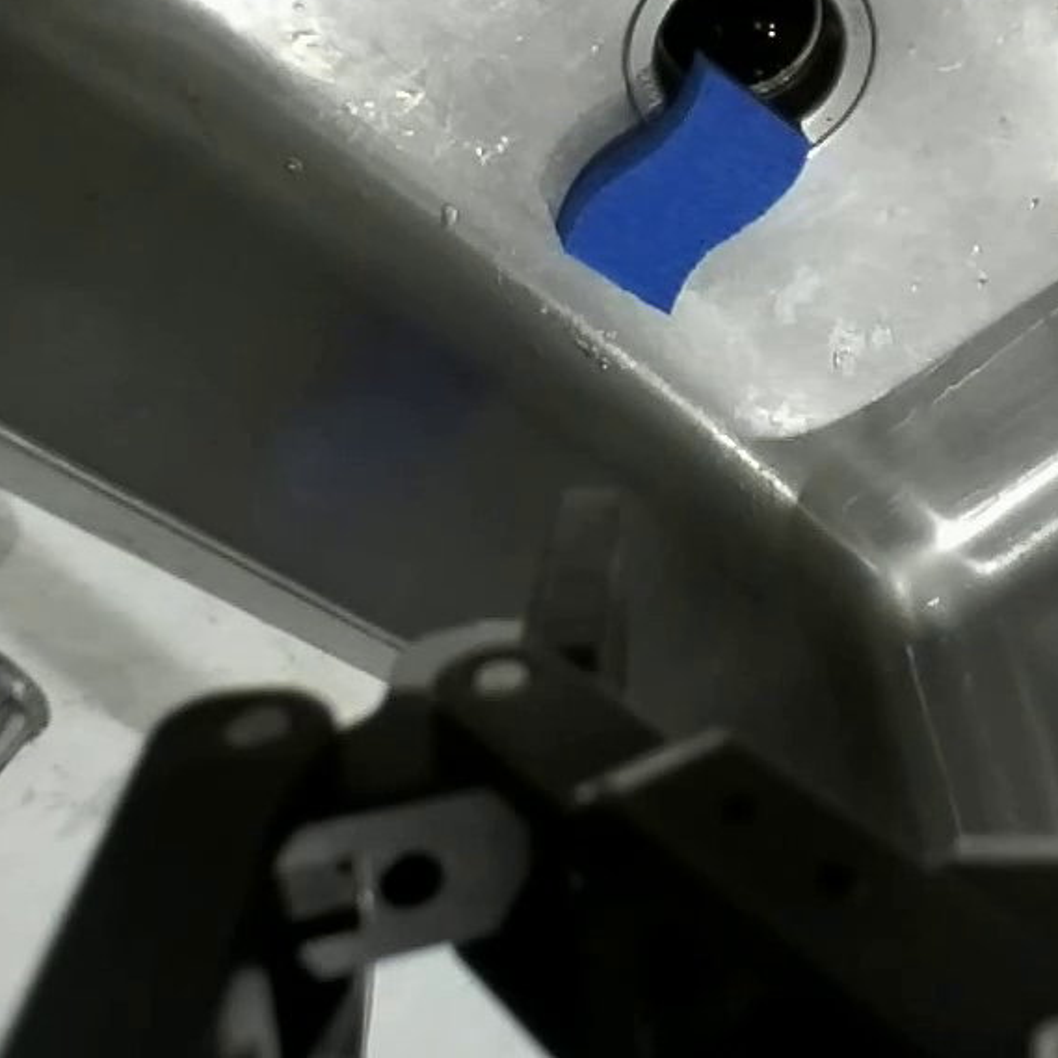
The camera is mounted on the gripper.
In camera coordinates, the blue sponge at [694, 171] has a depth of 25.3 in.
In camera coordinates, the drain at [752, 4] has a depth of 24.7 in.
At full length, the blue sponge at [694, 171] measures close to 4.4 in.
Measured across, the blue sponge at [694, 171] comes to 2.7 in.
